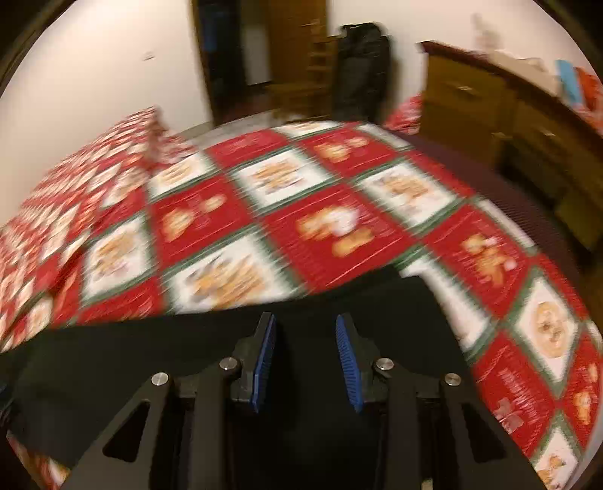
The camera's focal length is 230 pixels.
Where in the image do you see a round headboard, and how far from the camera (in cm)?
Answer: Not in frame.
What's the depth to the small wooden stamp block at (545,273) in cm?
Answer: Can't see any small wooden stamp block.
How far back from the lens is the spot at (482,250) in cm?
Answer: 16.1 cm.
Find the quilt. Give the pixel, then the depth in cm.
Answer: (320,226), 18.7 cm
What is the distance between the camera and the spot at (434,140) in cm?
Answer: 61.7 cm.
